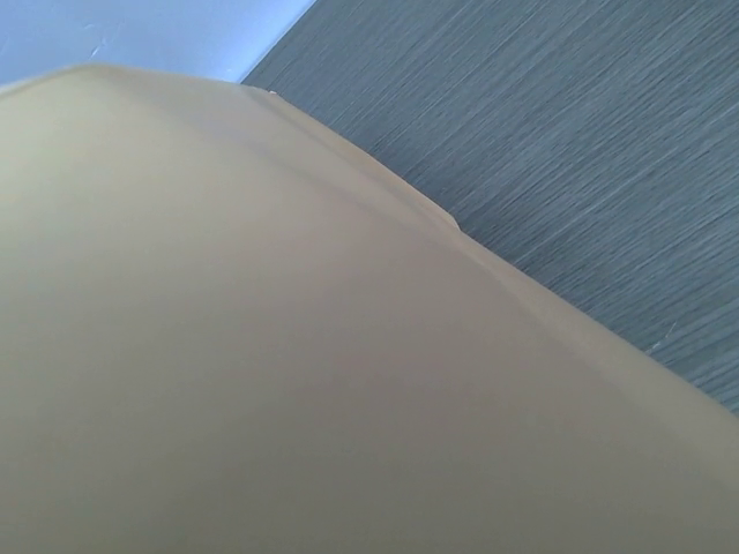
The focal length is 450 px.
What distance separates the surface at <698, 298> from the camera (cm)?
I'd estimate 19.4 cm.

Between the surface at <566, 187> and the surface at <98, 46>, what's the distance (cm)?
About 43.0 cm, straight-line.

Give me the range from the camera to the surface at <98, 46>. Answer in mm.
About 415 mm.

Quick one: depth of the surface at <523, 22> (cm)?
Approximately 28.3 cm.

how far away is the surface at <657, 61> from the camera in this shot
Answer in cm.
Approximately 23.1 cm.

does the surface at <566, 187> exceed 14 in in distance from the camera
Nope

